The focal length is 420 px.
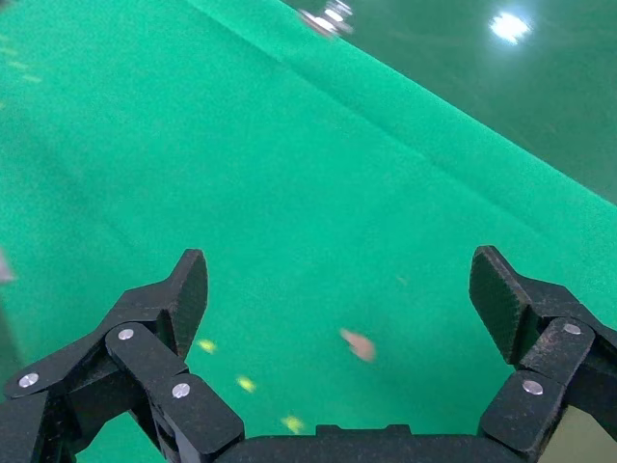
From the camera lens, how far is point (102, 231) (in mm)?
534

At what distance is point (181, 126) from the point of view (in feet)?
1.892

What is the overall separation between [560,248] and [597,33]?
274 mm

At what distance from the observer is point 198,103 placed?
587 millimetres

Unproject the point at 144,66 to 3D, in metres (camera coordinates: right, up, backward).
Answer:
(-0.252, 0.254, -0.648)

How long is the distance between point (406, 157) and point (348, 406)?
0.274 m

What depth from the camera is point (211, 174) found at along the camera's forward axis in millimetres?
535

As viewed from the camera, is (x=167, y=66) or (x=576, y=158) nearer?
(x=576, y=158)

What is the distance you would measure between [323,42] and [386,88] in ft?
0.407

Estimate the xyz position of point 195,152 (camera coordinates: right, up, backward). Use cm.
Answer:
(-14.9, 10.3, -55.4)

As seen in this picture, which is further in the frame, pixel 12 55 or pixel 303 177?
pixel 12 55

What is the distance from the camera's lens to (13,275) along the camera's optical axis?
1.774 feet

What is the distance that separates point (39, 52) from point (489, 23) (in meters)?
0.731

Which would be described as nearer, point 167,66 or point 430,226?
point 430,226

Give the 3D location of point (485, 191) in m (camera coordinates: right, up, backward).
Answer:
(0.188, 0.042, -0.443)

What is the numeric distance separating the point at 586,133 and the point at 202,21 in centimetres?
55.2

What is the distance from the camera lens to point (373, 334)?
16.38 inches

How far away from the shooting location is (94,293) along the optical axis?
1.655 ft

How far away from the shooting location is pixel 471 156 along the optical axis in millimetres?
459

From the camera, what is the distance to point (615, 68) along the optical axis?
0.458 m

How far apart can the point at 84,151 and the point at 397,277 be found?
47.3 cm
